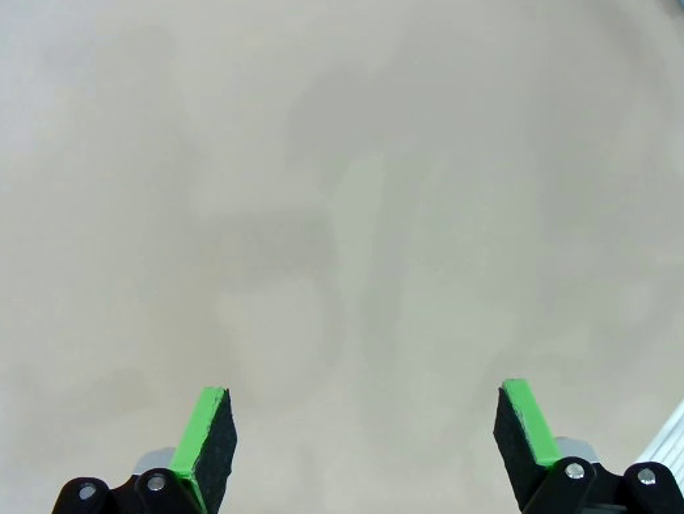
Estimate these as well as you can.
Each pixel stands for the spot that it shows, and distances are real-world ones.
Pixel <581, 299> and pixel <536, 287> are 4.4 centimeters apart.
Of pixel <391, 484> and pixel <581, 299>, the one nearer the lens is pixel <391, 484>.
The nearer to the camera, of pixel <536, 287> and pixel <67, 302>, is pixel <67, 302>.
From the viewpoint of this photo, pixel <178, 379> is 23.7 centimeters away.
